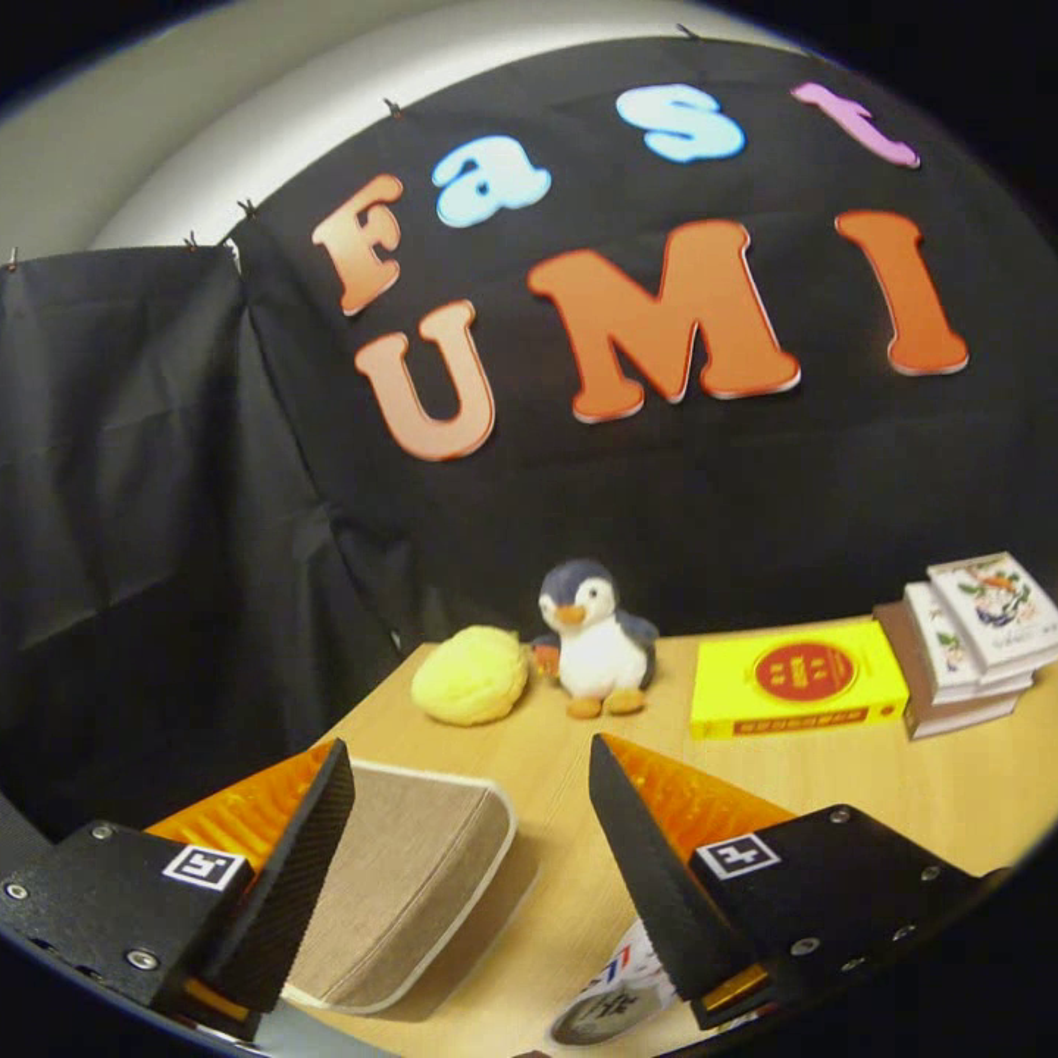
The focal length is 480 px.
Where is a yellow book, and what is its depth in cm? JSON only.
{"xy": [783, 681], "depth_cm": 45.3}
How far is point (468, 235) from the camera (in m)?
0.695
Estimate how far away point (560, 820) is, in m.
0.427
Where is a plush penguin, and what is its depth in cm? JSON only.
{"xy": [595, 651], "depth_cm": 58.4}
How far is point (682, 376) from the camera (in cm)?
63.1
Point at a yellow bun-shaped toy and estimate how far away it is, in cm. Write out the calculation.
Pixel: (470, 678)
Edges: (413, 675), (528, 675)
Apparent span = 528 - 413 = 115 px
Real span: about 16.1 cm
Distance = focal length * real span / apparent span = 480 * 16.1 / 115 = 67.2 cm
